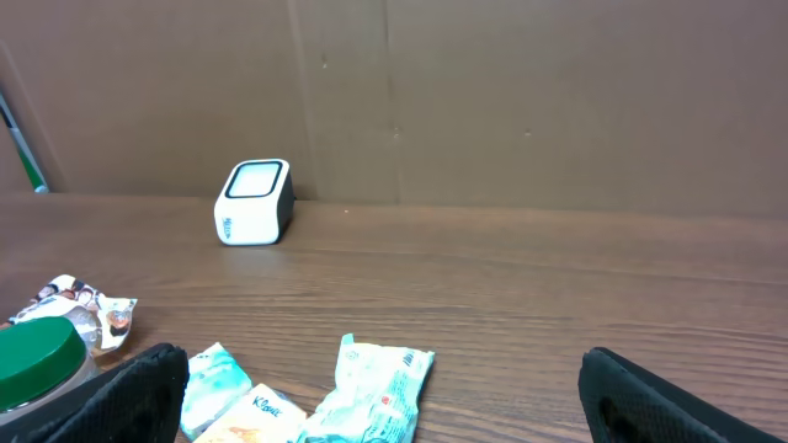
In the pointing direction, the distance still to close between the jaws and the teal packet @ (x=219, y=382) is 145 mm.
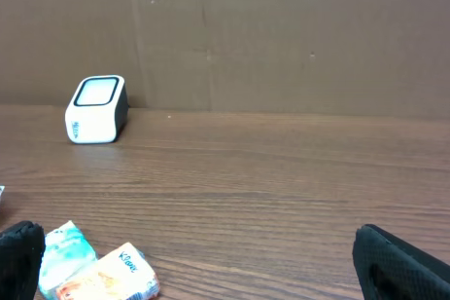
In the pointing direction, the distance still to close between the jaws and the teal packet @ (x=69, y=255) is 141 mm.
